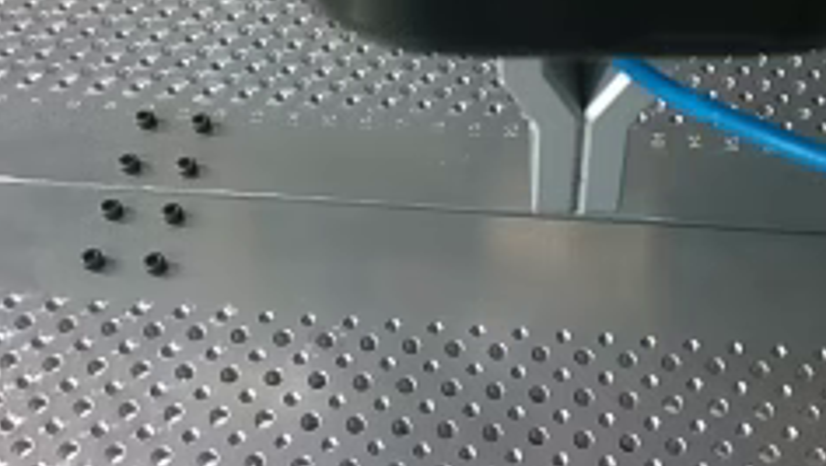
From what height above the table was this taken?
0.44m
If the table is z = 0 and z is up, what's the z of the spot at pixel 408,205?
0.00m
